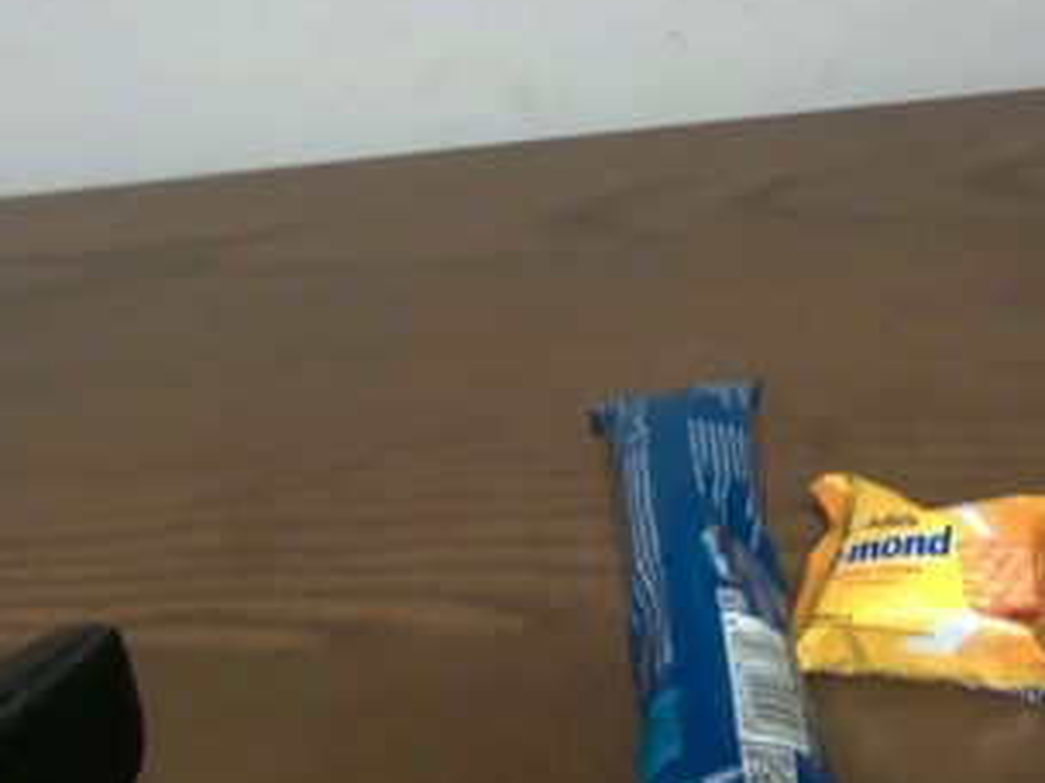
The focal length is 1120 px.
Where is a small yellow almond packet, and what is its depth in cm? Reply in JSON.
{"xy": [926, 588], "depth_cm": 27.8}
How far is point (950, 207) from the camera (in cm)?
49.7
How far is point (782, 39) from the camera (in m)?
0.594
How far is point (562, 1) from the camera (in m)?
0.584
